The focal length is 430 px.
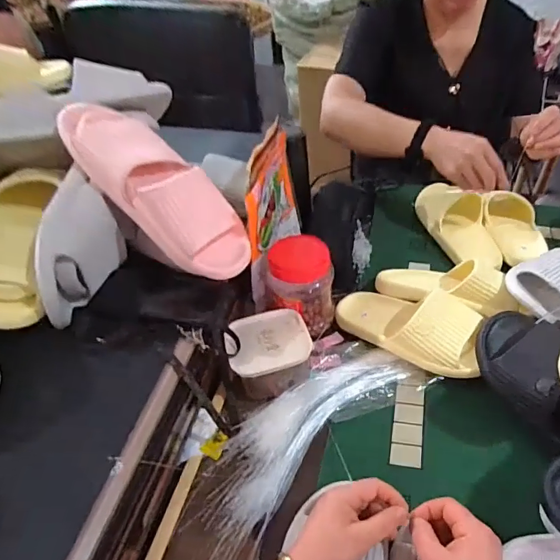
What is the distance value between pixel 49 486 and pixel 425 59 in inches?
40.77

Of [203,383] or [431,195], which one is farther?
[431,195]

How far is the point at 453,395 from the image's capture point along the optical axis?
20.81 inches

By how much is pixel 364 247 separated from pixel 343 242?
4.8 cm

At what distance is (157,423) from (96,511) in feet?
0.33

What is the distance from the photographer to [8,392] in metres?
0.51

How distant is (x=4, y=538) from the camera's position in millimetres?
424

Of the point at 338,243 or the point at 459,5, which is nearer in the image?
the point at 338,243

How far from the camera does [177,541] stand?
469 mm

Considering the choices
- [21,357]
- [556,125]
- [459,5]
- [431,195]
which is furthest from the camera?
[459,5]

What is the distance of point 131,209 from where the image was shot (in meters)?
0.59

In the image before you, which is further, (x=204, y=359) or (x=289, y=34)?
(x=289, y=34)

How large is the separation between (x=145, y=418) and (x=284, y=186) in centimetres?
40.3

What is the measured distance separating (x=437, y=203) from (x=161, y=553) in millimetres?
738

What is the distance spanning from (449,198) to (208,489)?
2.189ft

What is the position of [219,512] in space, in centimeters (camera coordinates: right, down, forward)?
(-6.8, 26.4, 47.7)

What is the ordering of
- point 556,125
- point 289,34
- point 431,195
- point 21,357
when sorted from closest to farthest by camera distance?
point 21,357 < point 556,125 < point 431,195 < point 289,34

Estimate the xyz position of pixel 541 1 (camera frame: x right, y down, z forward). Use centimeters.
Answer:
(133.7, -140.1, 222.3)

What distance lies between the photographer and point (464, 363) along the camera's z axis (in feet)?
1.77

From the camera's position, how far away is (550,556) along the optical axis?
14.20 inches

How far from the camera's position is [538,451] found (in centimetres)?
44.2

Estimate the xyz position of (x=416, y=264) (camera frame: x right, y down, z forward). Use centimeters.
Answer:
(25.1, -2.6, 77.1)

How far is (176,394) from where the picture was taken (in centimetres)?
51.4
